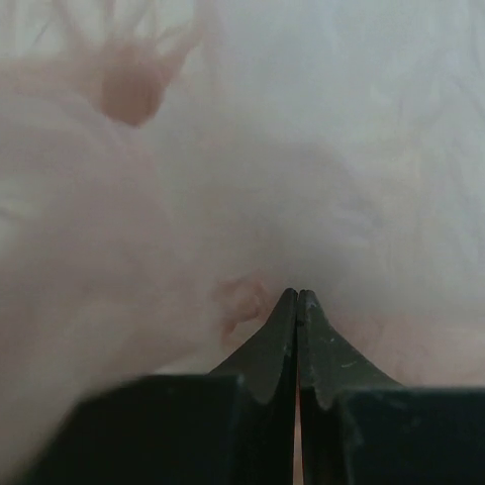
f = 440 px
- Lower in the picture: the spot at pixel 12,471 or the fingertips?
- In the picture, the spot at pixel 12,471 appears lower than the fingertips.
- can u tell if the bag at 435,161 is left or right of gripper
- Pretty sure it's right.
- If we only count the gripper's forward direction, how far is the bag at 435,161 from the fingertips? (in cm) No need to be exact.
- About 4 centimeters, forward only.
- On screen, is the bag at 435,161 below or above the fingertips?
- The bag at 435,161 appears above the fingertips in the picture.
